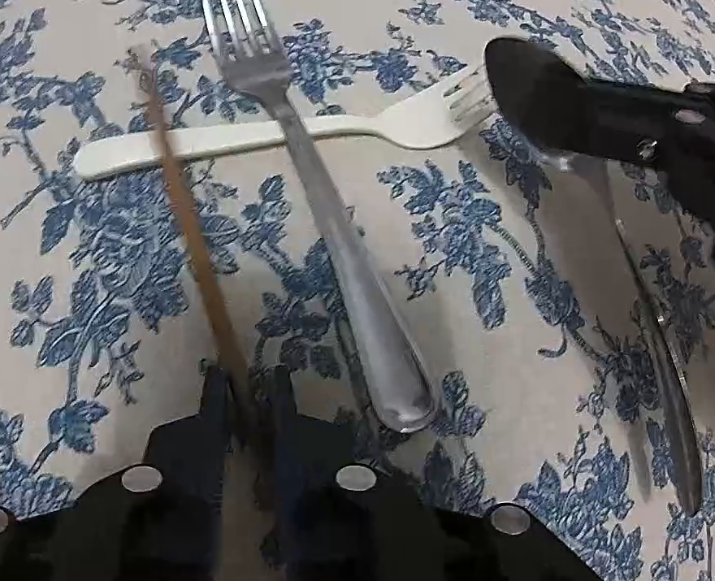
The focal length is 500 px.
Q: Which lies at the greater depth: the spot at [489, 23] or the spot at [353, 203]? Tell me briefly.
A: Probably the spot at [489, 23].
Q: Please identify which of the spot at [61, 442] and the spot at [292, 58] is nearest the camera. Tell me briefly.
A: The spot at [61, 442] is closest.
Q: Roughly how far is the spot at [61, 442] from the spot at [521, 400] in the actual scene, in cm? Tell me briefly.
A: roughly 13.1 cm
Q: From the camera's point of view, is the spot at [49, 485] more than 5 cm away? True or false?
A: true
